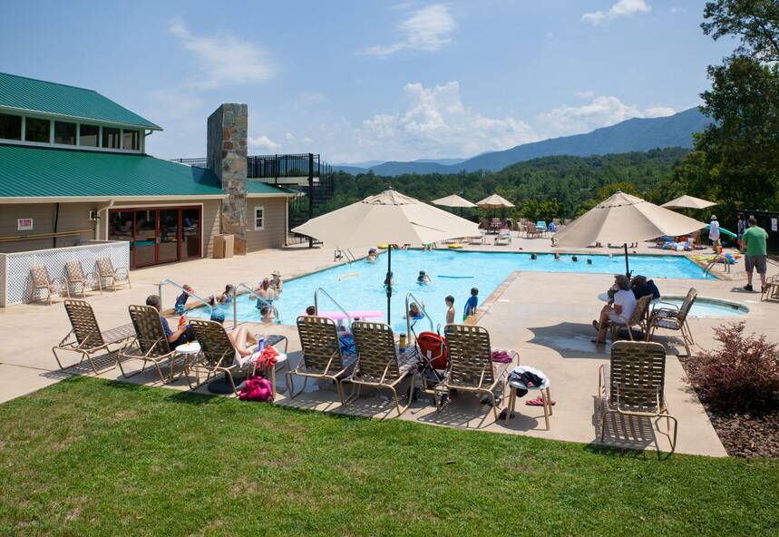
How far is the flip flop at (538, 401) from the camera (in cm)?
684.8
